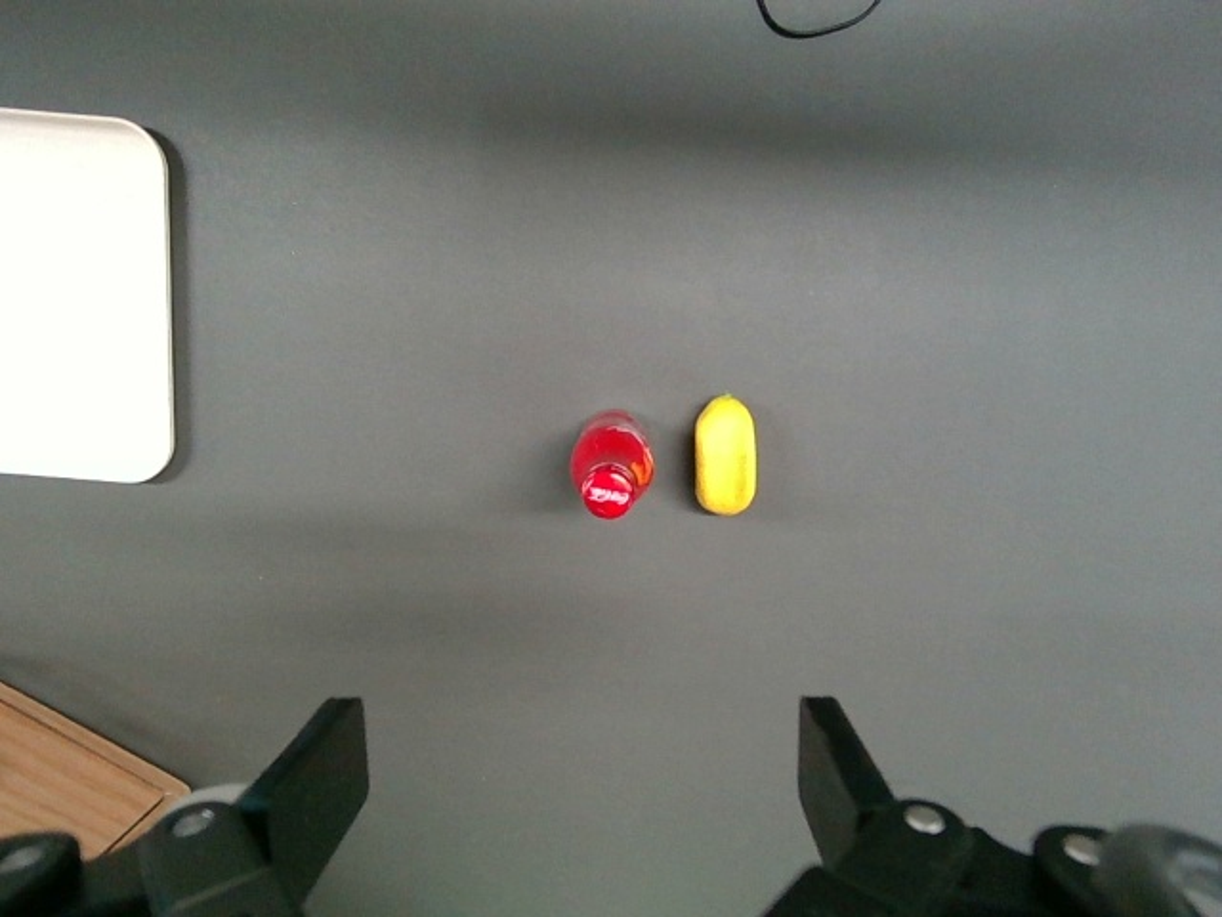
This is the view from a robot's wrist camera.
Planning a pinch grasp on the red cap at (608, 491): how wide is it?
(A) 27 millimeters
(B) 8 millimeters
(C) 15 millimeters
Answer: A
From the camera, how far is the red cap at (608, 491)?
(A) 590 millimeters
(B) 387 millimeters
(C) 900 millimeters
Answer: B
